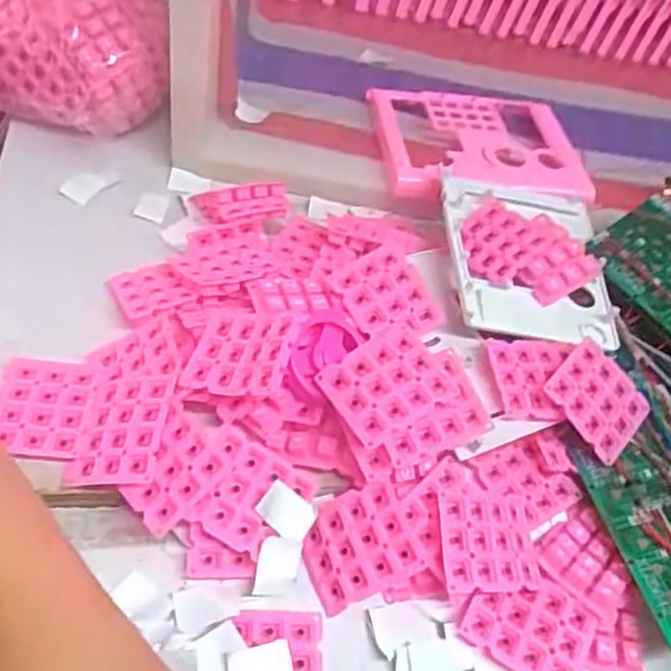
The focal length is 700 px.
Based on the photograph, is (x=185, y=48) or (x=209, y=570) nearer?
(x=209, y=570)

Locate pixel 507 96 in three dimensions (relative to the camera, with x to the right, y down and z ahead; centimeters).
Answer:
(15.5, -21.5, 62.7)

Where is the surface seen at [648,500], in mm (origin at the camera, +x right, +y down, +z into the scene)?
(173, 91, 385)

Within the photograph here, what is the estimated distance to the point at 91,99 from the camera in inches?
19.34

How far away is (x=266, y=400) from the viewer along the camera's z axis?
37.8cm

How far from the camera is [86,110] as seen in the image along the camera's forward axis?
0.49 metres

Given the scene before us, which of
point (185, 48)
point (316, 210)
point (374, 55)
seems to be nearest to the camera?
point (185, 48)

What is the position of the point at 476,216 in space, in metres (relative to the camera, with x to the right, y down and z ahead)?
(0.096, -0.081, 0.473)

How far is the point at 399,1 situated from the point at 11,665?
68.5 centimetres

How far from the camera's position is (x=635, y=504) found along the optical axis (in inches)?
15.16

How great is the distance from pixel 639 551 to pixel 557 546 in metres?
0.04

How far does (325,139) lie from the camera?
55.9cm

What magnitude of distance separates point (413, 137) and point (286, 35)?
0.18 m

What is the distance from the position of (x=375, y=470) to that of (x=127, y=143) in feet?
1.10

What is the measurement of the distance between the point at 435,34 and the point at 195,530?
576 mm

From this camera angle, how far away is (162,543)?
0.36 meters

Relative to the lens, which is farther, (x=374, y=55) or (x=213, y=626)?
(x=374, y=55)

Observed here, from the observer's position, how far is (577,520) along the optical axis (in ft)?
1.28

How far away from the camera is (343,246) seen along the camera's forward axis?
460 millimetres

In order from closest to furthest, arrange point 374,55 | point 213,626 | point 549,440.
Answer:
point 213,626, point 549,440, point 374,55

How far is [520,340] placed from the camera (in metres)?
0.42

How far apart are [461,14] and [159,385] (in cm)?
53.9

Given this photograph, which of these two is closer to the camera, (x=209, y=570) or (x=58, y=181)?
(x=209, y=570)
